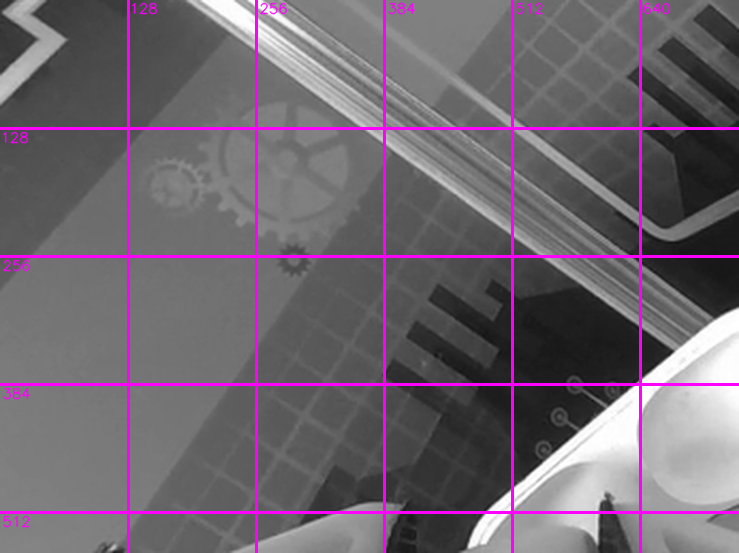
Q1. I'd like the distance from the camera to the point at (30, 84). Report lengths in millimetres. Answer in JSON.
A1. {"estimate_mm": 755}

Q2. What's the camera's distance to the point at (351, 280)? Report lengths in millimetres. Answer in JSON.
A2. {"estimate_mm": 788}

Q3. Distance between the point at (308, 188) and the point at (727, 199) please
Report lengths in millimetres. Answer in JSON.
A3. {"estimate_mm": 382}

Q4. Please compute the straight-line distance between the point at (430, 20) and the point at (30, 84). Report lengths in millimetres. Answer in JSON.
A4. {"estimate_mm": 346}

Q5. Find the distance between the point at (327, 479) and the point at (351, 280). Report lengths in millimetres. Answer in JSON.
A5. {"estimate_mm": 178}

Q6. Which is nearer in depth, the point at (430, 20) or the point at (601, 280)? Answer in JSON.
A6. {"estimate": "point at (430, 20)"}

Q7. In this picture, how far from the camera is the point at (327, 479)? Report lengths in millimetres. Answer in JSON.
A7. {"estimate_mm": 733}

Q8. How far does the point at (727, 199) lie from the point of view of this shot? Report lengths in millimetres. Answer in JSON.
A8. {"estimate_mm": 687}

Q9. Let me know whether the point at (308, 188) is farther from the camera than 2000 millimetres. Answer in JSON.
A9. {"estimate": false}

